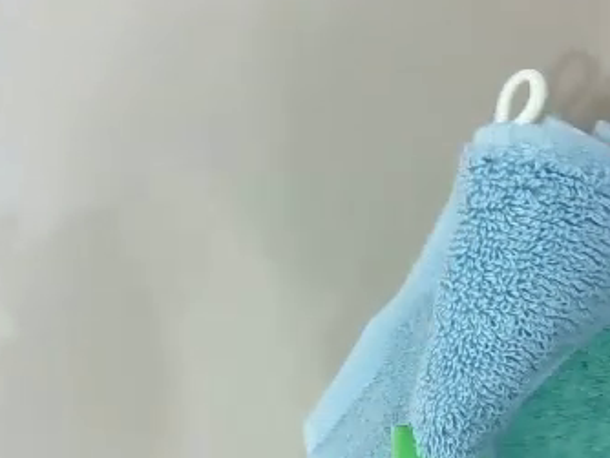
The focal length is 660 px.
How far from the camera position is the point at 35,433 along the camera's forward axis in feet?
1.84

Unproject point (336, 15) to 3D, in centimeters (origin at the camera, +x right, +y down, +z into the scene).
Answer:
(1.5, -11.9, 35.7)

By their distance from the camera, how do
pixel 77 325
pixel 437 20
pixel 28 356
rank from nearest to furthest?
pixel 437 20 < pixel 77 325 < pixel 28 356

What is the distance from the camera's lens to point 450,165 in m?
0.31

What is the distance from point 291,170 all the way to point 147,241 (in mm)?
133

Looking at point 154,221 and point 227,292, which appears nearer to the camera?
point 227,292

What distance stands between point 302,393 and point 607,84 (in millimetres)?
232

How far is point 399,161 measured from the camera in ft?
1.09

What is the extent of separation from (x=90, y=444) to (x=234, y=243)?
0.24 m

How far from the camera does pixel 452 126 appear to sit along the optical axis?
1.032 ft

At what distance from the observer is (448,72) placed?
316 mm

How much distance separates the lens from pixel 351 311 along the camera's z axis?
0.35 m

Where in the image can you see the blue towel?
(532, 280)

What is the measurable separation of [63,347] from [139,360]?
0.343ft

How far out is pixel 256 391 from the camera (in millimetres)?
391

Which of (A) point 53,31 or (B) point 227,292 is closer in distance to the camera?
(B) point 227,292

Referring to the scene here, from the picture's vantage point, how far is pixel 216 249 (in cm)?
40.9

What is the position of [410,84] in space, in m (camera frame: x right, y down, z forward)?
(0.051, -0.074, 0.329)
